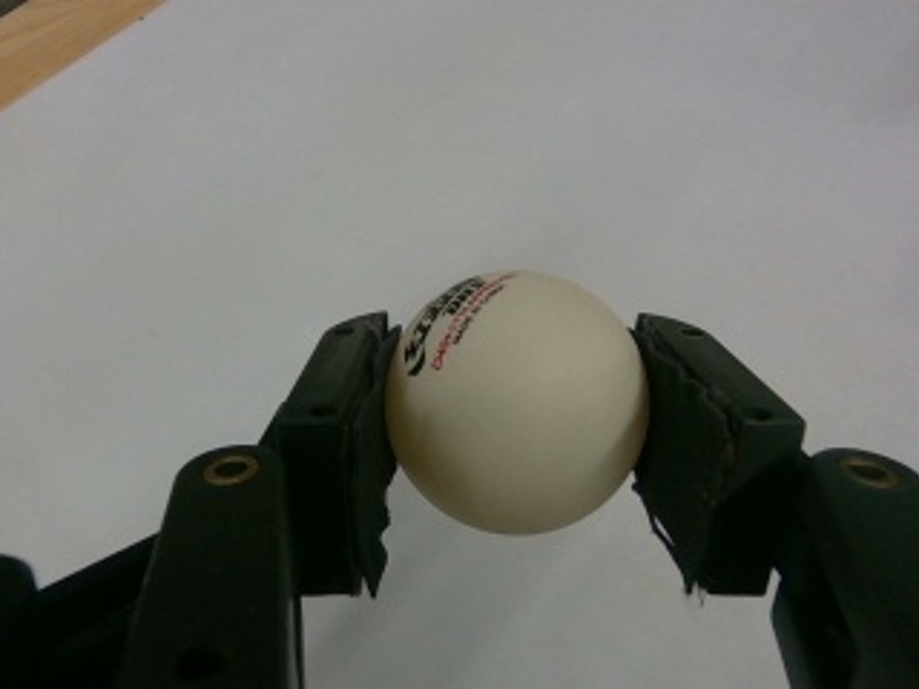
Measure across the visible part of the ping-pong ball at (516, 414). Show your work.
Real size ≈ 3.4 cm
Edge pixels: (516, 271), (516, 532)
Size in the image = 532 - 271 = 261 px
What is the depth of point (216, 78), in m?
0.29
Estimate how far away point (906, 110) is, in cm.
25.9
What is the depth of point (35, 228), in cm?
25.7
